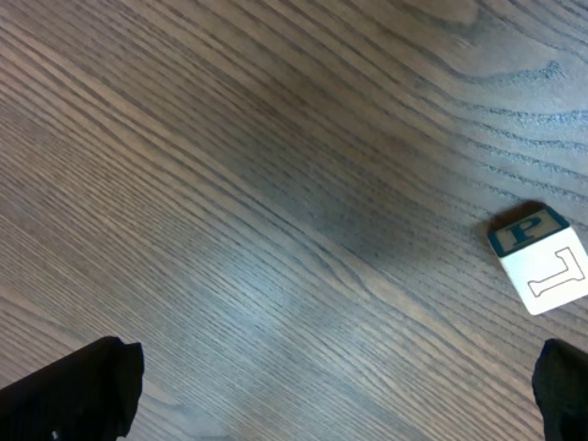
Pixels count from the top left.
What's the depth of the spot at pixel (542, 241) in this frame?
I'd say 148 millimetres.

I'd like the distance from the camera to the spot at pixel (112, 164).
224 millimetres, roughly.

Give the depth of the spot at pixel (403, 38) relative to the camera.
About 166 millimetres from the camera.

the spot at pixel (330, 43) further from lens than the spot at pixel (49, 370)
Return a boolean.
true

